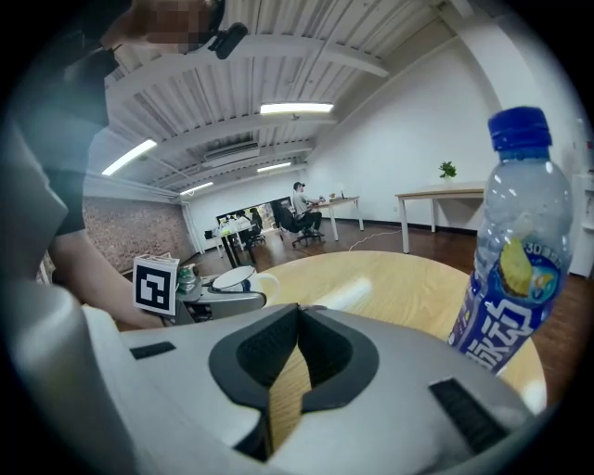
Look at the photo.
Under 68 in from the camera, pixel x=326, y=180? no
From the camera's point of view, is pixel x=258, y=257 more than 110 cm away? yes
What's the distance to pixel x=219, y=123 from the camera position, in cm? Pixel x=219, y=123 sits about 201.4 cm away.
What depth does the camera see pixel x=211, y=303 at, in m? 0.160 m from the camera.
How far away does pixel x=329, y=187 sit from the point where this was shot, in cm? Roughly 414.6 cm from the viewpoint.
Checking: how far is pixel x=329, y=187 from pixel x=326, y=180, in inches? Approximately 9.7 in.
